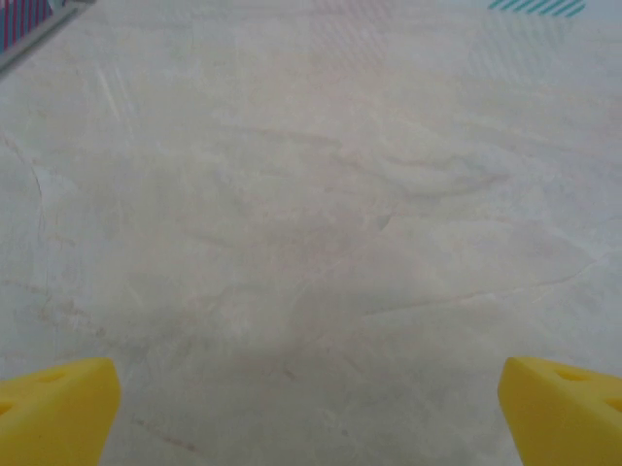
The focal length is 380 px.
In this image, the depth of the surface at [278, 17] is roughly 12.8 inches.
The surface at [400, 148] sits 8.9 inches from the camera.
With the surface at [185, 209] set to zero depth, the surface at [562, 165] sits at 1.3 inches.
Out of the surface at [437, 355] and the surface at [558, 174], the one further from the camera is the surface at [558, 174].
